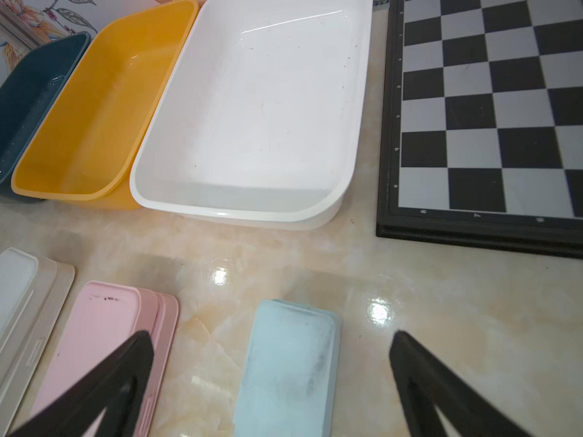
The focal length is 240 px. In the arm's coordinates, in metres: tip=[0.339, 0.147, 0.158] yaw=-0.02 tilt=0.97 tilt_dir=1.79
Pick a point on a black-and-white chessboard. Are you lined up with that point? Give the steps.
Black-and-white chessboard: pixel (504, 166)
Going straight down, the gripper lands at: (315, 346)
Gap right in the image ~ 0.157 m
Gap up in the image ~ 0.121 m
Image right, in the arm's axes = (cos(yaw), sin(yaw)) = (cos(-0.02), sin(-0.02)) = (1.000, -0.020)
Image up, in the arm's axes = (-sin(yaw), cos(yaw)) = (0.020, 1.000)
Move = gap right * image right + gap up * image up = 0.157 * (1.000, -0.020) + 0.121 * (0.020, 1.000) = (0.159, 0.118) m
Goal = tip + move = (0.339, 0.147) + (0.159, 0.118) = (0.498, 0.265) m
Length of the move = sqrt(0.159**2 + 0.118**2) = 0.198 m
Lined up (within 0.02 m)? 0.198 >= 0.02, so no
